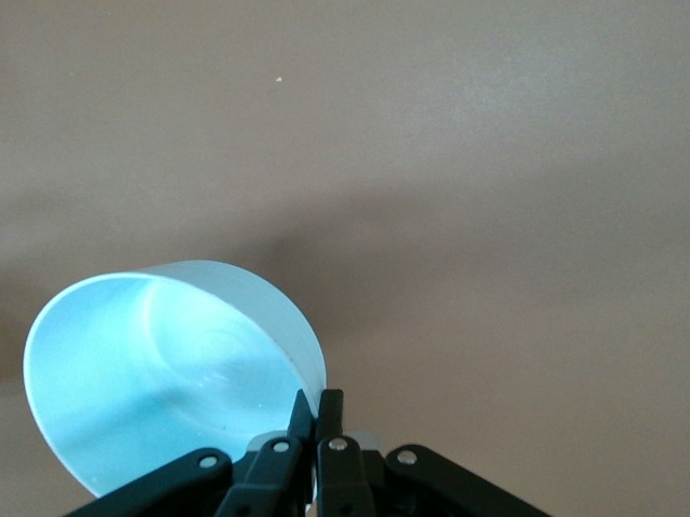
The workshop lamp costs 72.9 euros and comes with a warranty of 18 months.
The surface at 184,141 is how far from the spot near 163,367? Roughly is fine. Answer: ~280 millimetres
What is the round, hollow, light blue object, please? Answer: A plastic-looking cup
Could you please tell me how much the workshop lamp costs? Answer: The workshop lamp costs 72.9 euros.
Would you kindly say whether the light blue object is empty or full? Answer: It looks empty.
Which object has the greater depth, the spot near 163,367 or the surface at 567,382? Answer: Looks like the surface at 567,382.
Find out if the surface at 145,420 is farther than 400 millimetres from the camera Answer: no
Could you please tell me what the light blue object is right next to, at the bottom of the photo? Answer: A black gripper
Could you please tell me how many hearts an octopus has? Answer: An octopus has three hearts.
